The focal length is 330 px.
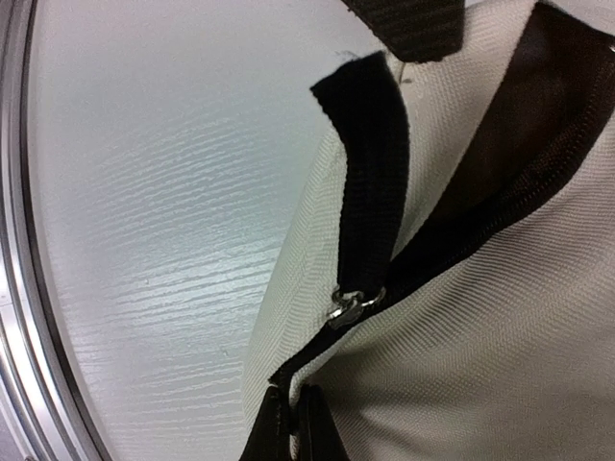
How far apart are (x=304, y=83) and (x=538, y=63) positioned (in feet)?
0.398

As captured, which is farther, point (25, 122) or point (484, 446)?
point (25, 122)

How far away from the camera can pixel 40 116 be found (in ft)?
0.520

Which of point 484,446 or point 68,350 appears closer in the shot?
point 484,446

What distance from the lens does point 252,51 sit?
14.4cm

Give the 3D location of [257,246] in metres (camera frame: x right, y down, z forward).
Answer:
(-0.019, 0.007, 0.145)

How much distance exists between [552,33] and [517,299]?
0.472 ft

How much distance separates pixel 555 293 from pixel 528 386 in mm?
48

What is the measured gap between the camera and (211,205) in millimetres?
147

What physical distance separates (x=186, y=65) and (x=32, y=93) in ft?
0.411

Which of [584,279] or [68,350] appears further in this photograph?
[68,350]

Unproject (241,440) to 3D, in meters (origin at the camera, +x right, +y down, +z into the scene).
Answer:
(-0.031, 0.109, 0.147)

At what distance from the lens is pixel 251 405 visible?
0.140 metres

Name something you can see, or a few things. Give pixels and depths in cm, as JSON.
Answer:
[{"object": "aluminium rail", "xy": [14, 288], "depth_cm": 14.9}, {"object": "metal zip slider", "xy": [350, 305], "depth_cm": 9.9}]

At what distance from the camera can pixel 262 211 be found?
0.145m

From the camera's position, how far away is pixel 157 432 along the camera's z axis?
0.152m

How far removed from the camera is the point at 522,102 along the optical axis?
0.408 ft

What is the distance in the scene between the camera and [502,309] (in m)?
0.124
